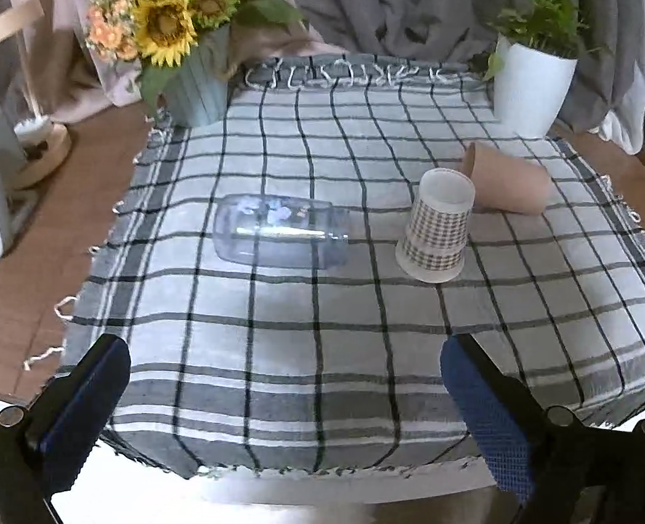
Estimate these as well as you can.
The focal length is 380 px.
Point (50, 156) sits 49.1 cm from the camera.
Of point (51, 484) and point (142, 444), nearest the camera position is point (51, 484).
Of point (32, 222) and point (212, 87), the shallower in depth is point (32, 222).
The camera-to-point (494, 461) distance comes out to 7.8 cm.
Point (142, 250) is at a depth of 38.8 cm.
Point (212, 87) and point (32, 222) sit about 34.5 cm from each other.
